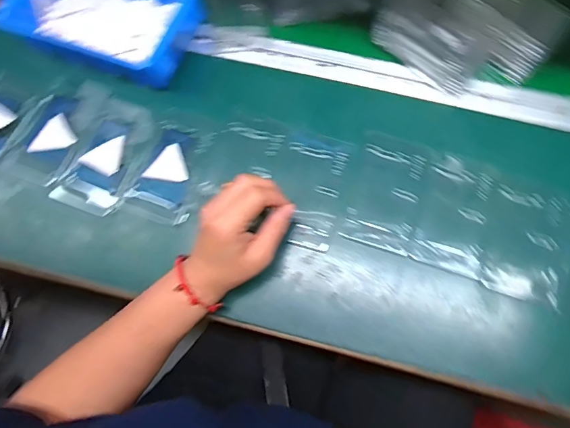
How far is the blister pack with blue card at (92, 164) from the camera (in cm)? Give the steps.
Edges: (113, 120), (80, 209)
Actual size ≈ 10.9 cm
Apparent size = √((113 - 80)² + (209 - 120)²) = 95 px
Focal length ≈ 420 px
Depth = focal length × actual size / apparent size = 420 × 10.9 / 95 = 48.2 cm
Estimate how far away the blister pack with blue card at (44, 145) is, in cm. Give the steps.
Edges: (78, 97), (26, 181)
Actual size ≈ 11.6 cm
Apparent size = √((78 - 26)² + (181 - 97)²) = 99 px
Depth = focal length × actual size / apparent size = 420 × 11.6 / 99 = 49.2 cm
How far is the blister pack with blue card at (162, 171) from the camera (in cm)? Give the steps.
Edges: (169, 129), (169, 224)
Actual size ≈ 10.8 cm
Apparent size = 224 - 129 = 95 px
Depth = focal length × actual size / apparent size = 420 × 10.8 / 95 = 47.7 cm
